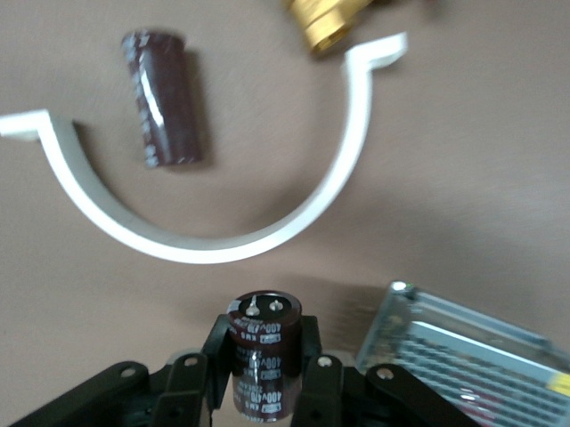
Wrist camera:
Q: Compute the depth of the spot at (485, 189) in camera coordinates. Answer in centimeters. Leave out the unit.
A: 19.4
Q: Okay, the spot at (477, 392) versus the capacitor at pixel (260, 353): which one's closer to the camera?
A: capacitor at pixel (260, 353)
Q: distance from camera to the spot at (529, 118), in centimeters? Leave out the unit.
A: 18.6
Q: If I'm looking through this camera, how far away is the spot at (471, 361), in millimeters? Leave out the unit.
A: 173
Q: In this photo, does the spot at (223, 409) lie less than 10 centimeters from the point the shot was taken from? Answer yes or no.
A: No
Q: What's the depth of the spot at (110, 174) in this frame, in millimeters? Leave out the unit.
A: 193
